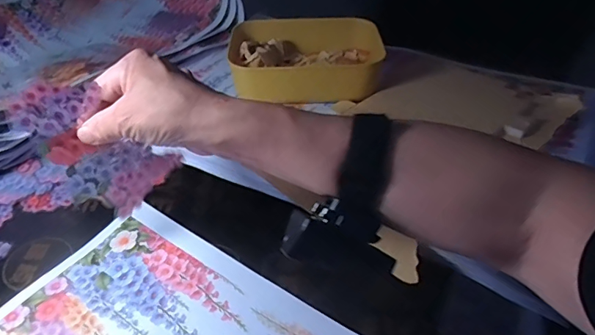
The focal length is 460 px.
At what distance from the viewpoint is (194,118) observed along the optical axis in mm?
297

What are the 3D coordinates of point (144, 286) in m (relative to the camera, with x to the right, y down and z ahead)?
(-0.137, 0.106, 0.406)

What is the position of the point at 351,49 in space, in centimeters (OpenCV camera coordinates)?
(7.3, -16.2, 63.8)

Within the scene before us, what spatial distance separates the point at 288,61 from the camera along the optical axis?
63.2cm

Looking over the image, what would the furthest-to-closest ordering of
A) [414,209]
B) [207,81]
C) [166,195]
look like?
[207,81] → [166,195] → [414,209]

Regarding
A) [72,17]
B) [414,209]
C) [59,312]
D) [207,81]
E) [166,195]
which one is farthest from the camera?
[72,17]

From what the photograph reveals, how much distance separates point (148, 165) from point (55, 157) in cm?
7.4

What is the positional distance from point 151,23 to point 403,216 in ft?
1.781

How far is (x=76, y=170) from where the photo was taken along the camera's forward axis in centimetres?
36.2

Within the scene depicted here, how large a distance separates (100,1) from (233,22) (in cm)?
26.8

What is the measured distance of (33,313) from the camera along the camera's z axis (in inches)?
14.95

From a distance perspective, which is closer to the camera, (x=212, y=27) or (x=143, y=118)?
(x=143, y=118)

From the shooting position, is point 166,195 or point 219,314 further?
point 166,195

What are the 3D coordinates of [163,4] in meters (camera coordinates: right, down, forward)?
(-0.214, -0.259, 0.716)

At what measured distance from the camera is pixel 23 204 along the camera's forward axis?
1.564 ft

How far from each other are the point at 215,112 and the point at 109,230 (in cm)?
22.7

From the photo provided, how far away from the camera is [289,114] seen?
0.300 m

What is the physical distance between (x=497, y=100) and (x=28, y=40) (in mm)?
669

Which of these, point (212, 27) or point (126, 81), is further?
point (212, 27)

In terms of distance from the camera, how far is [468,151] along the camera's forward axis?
0.286 metres

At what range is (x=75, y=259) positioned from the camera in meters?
0.425

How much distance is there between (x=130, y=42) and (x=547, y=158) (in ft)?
1.860

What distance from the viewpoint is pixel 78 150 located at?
1.150 ft
